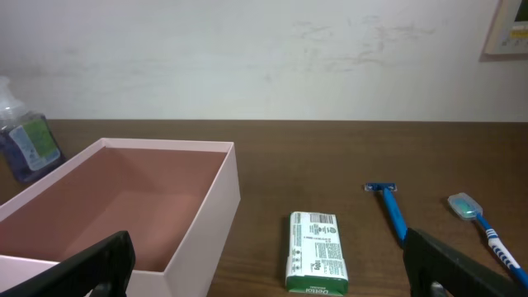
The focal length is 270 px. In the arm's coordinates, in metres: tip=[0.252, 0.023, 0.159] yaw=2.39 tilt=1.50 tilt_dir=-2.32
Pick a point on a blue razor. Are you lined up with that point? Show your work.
Blue razor: pixel (385, 186)
Spot straight below the gripper: below the picture
Error right in the picture ~ 0.168 m
Error up in the picture ~ 0.241 m
Picture right, in the arm's axes = (cos(yaw), sin(yaw)) = (cos(2.39), sin(2.39)) = (-0.731, 0.683)
Picture up, in the arm's axes = (-sin(yaw), cos(yaw)) = (-0.683, -0.731)
Move = error right * picture right + error up * picture up = 0.168 * (-0.731, 0.683) + 0.241 * (-0.683, -0.731) = (-0.287, -0.061) m
Target = tip + move = (0.252, 0.023) + (-0.287, -0.061) = (-0.035, -0.038) m
Distance to move = sqrt((-0.287)**2 + (-0.061)**2) = 0.293 m
Lined up (within 0.02 m)? 0.293 >= 0.02, so no
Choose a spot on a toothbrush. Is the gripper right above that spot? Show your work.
Toothbrush: pixel (466, 207)
Spot straight below the gripper: below the picture
Error right in the picture ~ 0.247 m
Error up in the picture ~ 0.188 m
Picture right, in the arm's axes = (cos(yaw), sin(yaw)) = (cos(2.39), sin(2.39)) = (-0.731, 0.683)
Picture up, in the arm's axes = (-sin(yaw), cos(yaw)) = (-0.683, -0.731)
Move = error right * picture right + error up * picture up = 0.247 * (-0.731, 0.683) + 0.188 * (-0.683, -0.731) = (-0.309, 0.031) m
Target = tip + move = (0.252, 0.023) + (-0.309, 0.031) = (-0.057, 0.054) m
Distance to move = sqrt((-0.309)**2 + 0.031**2) = 0.311 m
Lined up (within 0.02 m)? 0.311 >= 0.02, so no
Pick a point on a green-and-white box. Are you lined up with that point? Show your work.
Green-and-white box: pixel (316, 268)
Spot straight below the gripper: below the picture
Error right in the picture ~ 0.044 m
Error up in the picture ~ 0.098 m
Picture right, in the arm's axes = (cos(yaw), sin(yaw)) = (cos(2.39), sin(2.39)) = (-0.731, 0.683)
Picture up, in the arm's axes = (-sin(yaw), cos(yaw)) = (-0.683, -0.731)
Move = error right * picture right + error up * picture up = 0.044 * (-0.731, 0.683) + 0.098 * (-0.683, -0.731) = (-0.099, -0.042) m
Target = tip + move = (0.252, 0.023) + (-0.099, -0.042) = (0.153, -0.019) m
Distance to move = sqrt((-0.099)**2 + (-0.042)**2) = 0.108 m
Lined up (within 0.02 m)? 0.108 >= 0.02, so no
